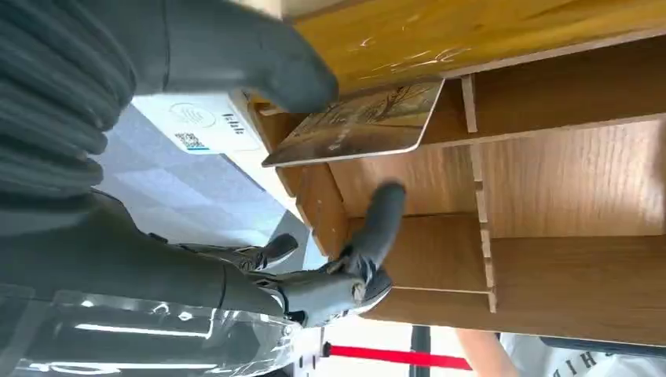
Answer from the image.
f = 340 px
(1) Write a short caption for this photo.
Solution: A dark robotic gripper holds a thin card with rounded corners near a wooden shelf unit.
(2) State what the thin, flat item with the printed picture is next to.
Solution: It is next to the wooden shelf unit, by the dark gripper fingers.
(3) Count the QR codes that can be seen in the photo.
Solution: One QR code
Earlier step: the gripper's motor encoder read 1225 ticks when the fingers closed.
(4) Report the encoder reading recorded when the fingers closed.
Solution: The encoder read 1225 ticks when the fingers closed.
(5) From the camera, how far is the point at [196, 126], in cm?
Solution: ~24.7 centimeters
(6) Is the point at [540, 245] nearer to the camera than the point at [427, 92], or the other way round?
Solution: The point at [427, 92]
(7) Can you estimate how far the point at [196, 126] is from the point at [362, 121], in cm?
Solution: ~17.2 centimeters
